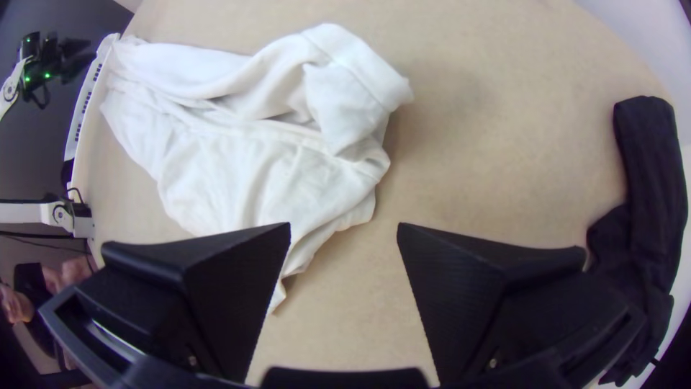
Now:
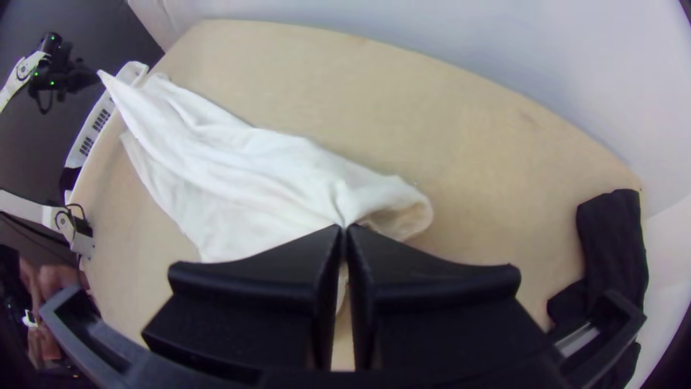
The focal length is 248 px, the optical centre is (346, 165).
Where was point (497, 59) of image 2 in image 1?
out of view
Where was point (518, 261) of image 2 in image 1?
[549, 173]
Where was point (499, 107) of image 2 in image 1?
out of view
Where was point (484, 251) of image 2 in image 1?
[504, 154]
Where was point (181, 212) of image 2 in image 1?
[153, 160]
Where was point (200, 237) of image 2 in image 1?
[169, 181]
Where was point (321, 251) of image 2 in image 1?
on the gripper
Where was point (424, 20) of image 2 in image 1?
out of view
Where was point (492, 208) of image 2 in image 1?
[508, 97]
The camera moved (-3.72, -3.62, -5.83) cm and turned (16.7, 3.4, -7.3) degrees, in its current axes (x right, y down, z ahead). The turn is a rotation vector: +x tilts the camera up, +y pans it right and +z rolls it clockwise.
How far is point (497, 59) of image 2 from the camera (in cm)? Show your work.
In image 1: out of view, so can't triangulate
Estimated depth ~ 32.3 cm
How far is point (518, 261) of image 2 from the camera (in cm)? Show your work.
In image 1: (549, 173)
Lens distortion: too large to triangulate
Estimated depth ~ 20.6 cm
